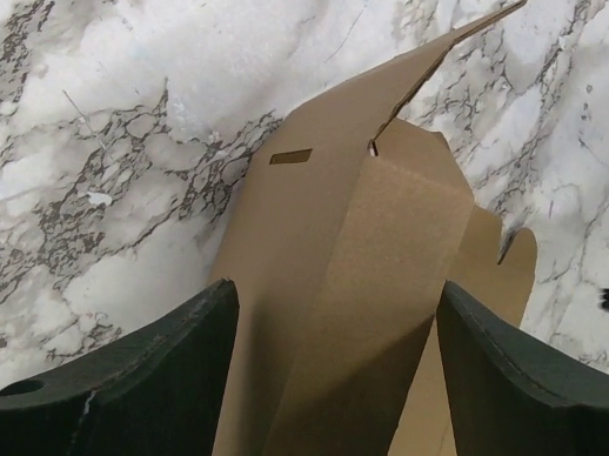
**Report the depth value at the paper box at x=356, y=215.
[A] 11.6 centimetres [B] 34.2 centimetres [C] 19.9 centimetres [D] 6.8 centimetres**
A

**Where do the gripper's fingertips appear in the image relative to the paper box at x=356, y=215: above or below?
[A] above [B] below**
B

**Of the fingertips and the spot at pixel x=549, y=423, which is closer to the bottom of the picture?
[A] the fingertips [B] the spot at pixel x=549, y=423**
B

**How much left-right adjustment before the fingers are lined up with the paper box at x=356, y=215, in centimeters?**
0.7 centimetres right

